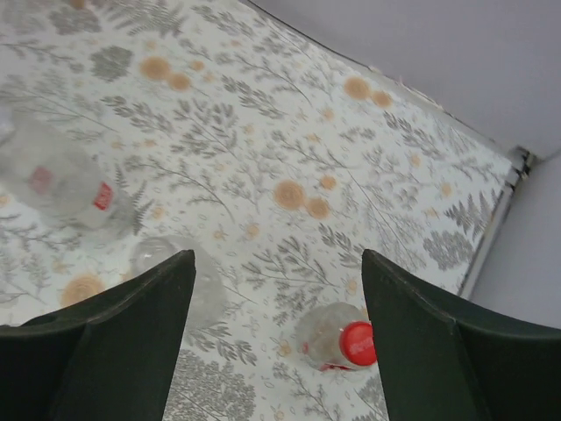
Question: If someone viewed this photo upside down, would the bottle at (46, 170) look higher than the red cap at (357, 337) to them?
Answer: No.

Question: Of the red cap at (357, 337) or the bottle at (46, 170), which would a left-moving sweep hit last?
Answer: The bottle.

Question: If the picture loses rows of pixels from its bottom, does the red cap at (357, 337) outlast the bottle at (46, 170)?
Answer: No.

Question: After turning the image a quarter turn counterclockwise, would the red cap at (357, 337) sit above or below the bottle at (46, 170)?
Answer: Above.

